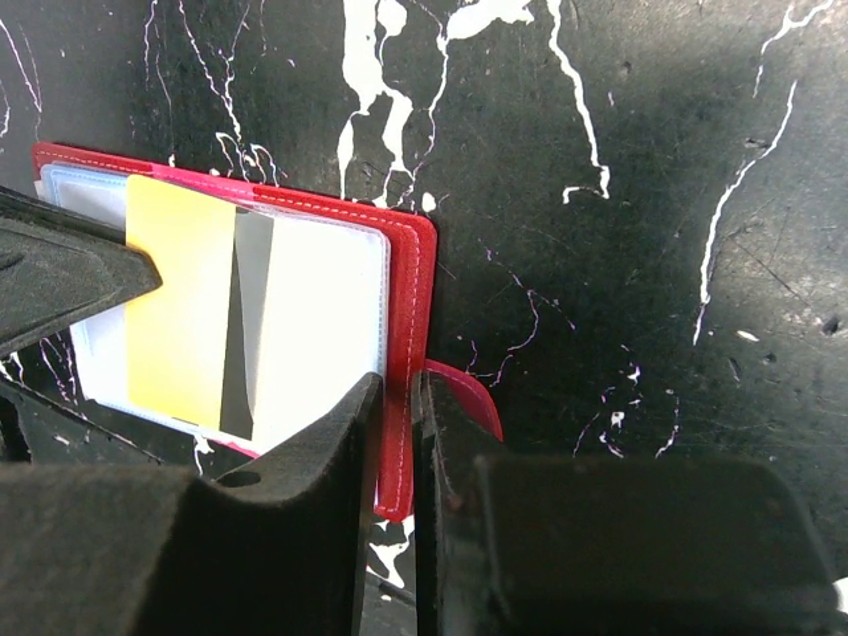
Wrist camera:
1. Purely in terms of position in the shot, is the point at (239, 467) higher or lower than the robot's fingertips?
lower
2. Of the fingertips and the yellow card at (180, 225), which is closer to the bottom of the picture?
the fingertips
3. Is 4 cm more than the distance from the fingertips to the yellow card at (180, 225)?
no
